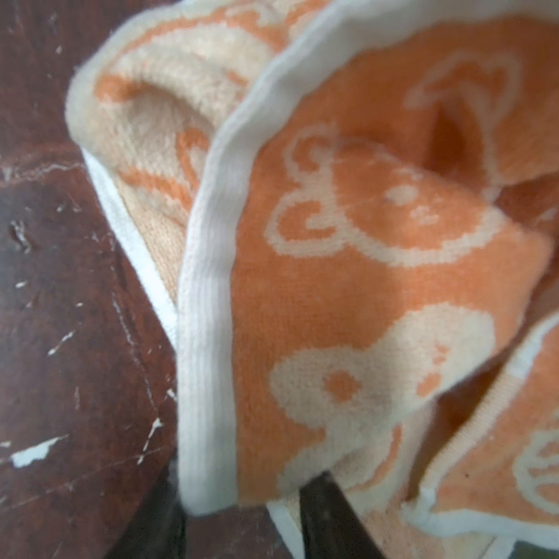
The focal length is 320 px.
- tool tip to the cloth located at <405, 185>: 0.09 meters.
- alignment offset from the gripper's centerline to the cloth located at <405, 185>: 0.04 meters right, 0.07 meters up.
